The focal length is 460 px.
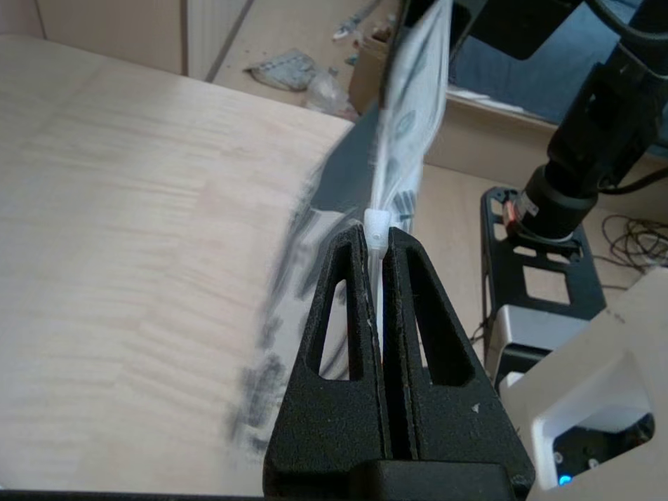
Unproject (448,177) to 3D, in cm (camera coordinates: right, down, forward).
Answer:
(39.2, -24.9, 157.2)

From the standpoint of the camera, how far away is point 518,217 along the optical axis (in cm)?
60.3

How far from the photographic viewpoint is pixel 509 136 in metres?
1.442

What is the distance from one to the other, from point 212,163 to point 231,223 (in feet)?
0.207

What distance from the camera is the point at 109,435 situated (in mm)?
229

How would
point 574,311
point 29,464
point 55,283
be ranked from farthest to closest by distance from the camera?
point 574,311 > point 55,283 > point 29,464

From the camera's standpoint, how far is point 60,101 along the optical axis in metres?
0.365

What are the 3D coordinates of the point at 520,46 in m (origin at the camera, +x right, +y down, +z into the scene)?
(0.093, -0.101, 0.227)

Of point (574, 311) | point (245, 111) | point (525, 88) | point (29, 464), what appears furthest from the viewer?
point (525, 88)

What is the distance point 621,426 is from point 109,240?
49.6 cm

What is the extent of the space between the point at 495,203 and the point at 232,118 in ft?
1.361

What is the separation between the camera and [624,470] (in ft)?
0.936

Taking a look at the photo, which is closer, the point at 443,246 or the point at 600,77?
the point at 600,77

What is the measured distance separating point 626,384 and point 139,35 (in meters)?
0.487

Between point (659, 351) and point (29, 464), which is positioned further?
point (659, 351)

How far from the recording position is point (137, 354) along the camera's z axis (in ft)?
0.837

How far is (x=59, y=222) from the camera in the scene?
0.297 m

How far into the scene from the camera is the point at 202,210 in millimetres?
328

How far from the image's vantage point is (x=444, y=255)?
1335 mm

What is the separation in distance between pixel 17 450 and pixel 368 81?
1506 mm

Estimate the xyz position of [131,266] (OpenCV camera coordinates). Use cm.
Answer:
(-12.7, 1.1, 28.7)

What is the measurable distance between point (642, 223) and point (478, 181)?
2.023 ft

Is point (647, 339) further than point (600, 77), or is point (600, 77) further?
point (600, 77)
